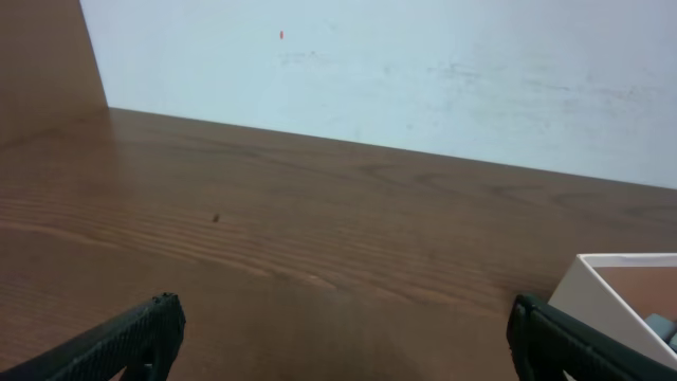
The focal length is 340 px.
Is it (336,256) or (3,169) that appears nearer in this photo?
(336,256)

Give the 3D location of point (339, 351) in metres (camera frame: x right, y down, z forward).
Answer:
(-0.002, 0.126, 0.269)

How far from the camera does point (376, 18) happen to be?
0.511 metres

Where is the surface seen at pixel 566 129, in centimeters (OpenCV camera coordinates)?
(36.2, -9.9, 54.8)

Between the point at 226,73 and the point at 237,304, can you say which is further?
the point at 226,73

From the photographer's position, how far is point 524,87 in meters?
0.526

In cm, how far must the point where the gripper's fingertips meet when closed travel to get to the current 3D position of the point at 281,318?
21.5

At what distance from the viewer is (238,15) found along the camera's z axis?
1.775 ft

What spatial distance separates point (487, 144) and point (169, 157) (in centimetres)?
51.0

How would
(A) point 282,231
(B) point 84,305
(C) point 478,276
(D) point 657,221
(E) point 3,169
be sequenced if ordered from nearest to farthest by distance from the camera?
(B) point 84,305 < (C) point 478,276 < (A) point 282,231 < (E) point 3,169 < (D) point 657,221

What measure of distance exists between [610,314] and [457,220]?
0.772 ft

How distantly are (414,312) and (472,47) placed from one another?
40.3cm

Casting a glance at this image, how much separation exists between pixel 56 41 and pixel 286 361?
2.074ft

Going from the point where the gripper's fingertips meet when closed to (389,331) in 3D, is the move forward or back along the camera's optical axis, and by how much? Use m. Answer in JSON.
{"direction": "forward", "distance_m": 0.194}

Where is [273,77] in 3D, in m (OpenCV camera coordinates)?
(-0.116, -0.193, 0.584)

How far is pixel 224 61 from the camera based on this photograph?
0.584m

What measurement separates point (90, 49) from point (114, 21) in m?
0.076

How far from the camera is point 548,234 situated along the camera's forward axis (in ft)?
1.409

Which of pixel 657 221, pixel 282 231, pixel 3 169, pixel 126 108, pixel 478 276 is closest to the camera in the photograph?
pixel 478 276

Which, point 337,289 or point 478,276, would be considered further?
point 478,276

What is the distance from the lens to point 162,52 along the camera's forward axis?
1.944ft

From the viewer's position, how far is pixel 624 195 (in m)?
0.536

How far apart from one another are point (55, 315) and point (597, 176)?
2.436 feet

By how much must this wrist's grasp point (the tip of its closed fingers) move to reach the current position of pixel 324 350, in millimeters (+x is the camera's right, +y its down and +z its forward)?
(-13, 91, 174)

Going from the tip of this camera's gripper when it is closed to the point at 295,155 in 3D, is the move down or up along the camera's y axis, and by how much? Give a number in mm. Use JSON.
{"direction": "up", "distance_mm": 92}

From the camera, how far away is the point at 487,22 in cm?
49.1

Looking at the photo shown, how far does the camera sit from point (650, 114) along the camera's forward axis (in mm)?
517
